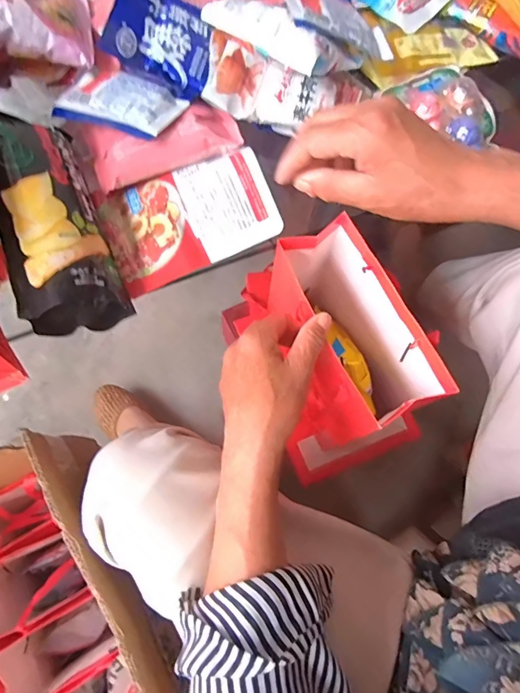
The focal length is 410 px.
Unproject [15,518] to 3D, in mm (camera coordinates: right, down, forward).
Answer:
(-305, 215, 506)

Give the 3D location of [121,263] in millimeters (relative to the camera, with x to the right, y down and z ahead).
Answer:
(-121, -73, 362)

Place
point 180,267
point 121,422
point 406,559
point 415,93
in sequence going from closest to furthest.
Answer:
point 180,267 → point 406,559 → point 415,93 → point 121,422

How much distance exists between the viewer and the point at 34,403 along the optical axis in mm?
788

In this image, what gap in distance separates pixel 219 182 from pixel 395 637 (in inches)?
16.08

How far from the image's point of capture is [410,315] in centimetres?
36.3

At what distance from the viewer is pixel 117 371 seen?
83.1 cm

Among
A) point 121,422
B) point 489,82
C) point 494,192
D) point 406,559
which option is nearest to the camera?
point 494,192

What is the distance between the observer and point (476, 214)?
0.898ft

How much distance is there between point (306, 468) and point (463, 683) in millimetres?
326

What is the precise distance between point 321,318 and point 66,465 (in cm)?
30.1

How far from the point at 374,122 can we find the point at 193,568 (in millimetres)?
327

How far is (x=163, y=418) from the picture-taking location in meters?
0.78

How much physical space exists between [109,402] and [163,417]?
10.2 centimetres

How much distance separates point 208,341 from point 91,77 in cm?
51.0

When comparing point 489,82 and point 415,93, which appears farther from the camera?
point 489,82

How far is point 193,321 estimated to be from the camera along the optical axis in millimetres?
874

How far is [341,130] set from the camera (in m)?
0.27

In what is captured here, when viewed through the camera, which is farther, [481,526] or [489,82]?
[489,82]

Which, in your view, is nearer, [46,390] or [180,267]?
[180,267]

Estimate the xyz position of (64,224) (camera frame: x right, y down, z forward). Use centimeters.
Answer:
(-14.7, -9.2, 31.0)

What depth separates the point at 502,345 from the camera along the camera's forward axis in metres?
0.49

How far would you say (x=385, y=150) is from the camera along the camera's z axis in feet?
0.87
